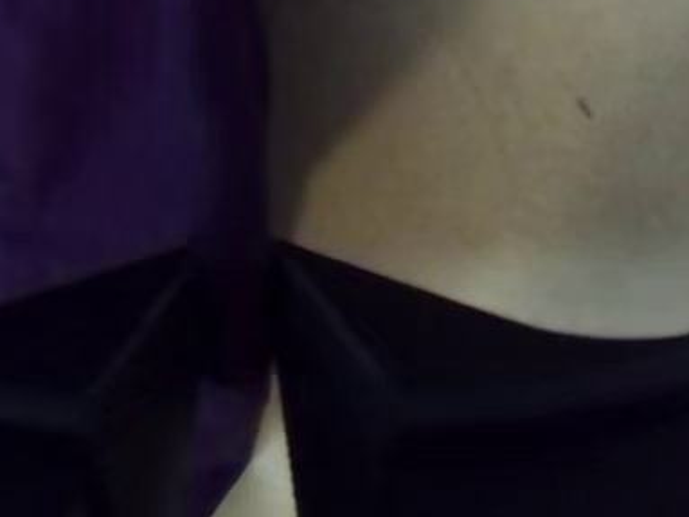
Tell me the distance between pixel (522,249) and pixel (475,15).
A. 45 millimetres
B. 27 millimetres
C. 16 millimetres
A.

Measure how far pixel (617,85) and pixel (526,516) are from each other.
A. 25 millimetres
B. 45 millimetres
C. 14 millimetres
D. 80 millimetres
D.

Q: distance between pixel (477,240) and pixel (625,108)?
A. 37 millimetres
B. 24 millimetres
A.

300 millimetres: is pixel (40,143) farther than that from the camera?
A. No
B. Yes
A.

